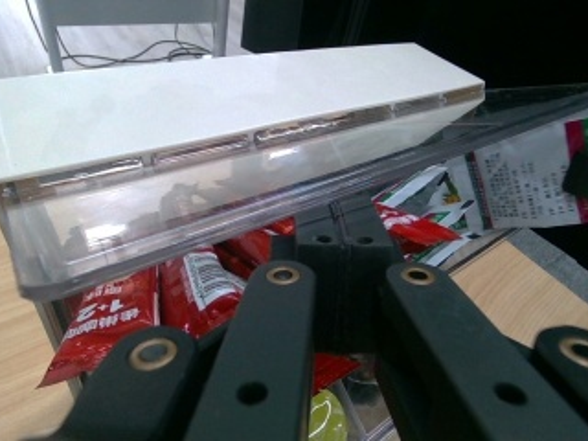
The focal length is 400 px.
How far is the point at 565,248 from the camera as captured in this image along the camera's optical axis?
1575 mm

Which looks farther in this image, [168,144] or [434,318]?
[168,144]

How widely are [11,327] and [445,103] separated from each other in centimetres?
38.1

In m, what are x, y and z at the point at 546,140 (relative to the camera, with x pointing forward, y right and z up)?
(0.201, 0.129, 0.041)

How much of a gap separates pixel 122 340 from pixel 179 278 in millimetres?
67

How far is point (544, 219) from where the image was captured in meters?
0.215

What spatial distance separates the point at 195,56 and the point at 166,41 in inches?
8.81

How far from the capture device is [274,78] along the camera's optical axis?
20.4 centimetres

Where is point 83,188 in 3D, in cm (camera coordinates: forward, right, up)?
(13.4, -7.0, 1.1)

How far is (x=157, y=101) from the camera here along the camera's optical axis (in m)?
0.166

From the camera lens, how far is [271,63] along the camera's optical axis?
21.5 centimetres

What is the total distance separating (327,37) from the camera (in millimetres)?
1680

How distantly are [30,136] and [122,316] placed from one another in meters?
0.074

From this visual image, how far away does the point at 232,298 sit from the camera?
0.112 metres

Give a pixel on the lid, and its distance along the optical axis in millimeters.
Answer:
(215, 138), 158 millimeters

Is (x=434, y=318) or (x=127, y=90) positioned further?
(x=127, y=90)

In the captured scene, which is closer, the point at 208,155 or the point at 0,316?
the point at 208,155

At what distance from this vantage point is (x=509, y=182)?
22.0 centimetres
